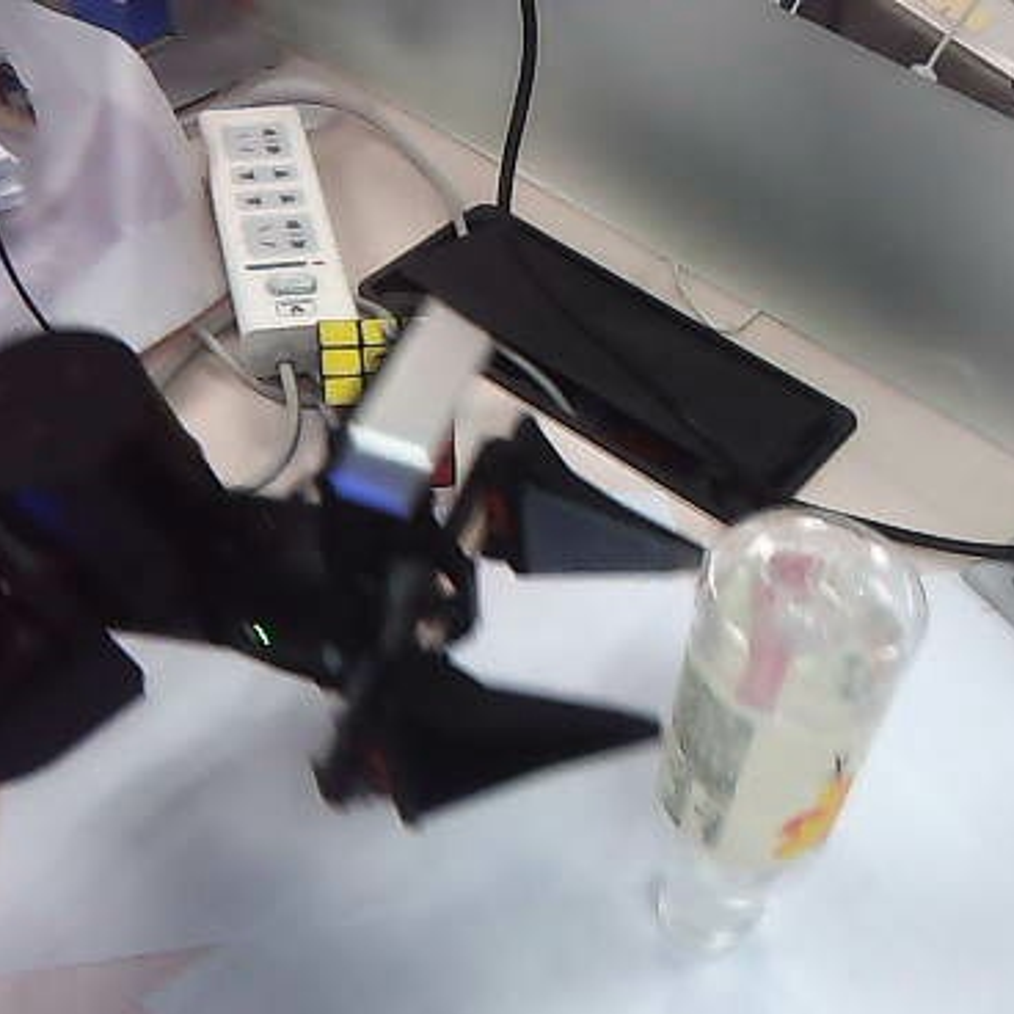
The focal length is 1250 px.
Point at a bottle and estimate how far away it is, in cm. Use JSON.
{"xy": [775, 728], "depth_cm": 33.8}
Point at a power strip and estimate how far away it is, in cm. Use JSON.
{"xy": [279, 194], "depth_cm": 66.3}
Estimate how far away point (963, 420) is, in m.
0.69
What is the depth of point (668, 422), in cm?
64.9
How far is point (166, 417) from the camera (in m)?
0.39
